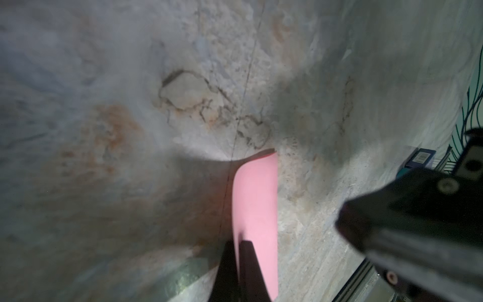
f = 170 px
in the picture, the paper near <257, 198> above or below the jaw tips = above
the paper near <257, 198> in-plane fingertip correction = right 11 millimetres, up 22 millimetres
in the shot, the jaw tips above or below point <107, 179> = below
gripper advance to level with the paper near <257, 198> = 14 millimetres
